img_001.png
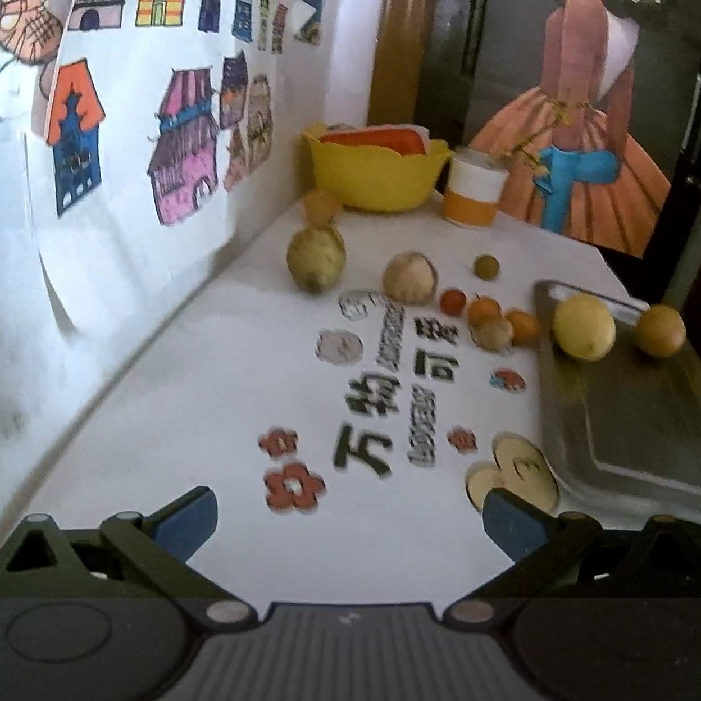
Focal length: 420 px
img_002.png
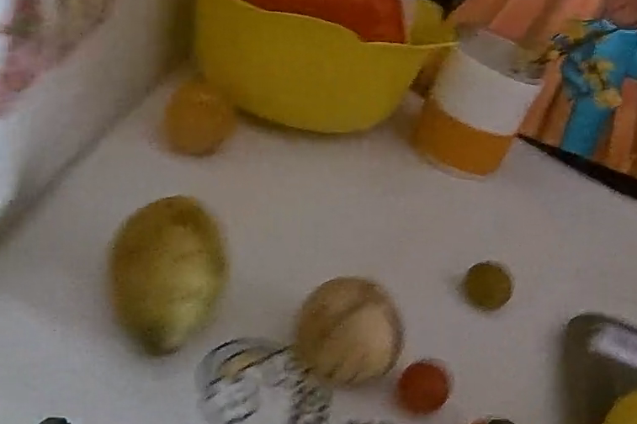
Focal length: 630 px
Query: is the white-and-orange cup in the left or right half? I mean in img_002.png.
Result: right
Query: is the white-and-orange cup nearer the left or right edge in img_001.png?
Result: right
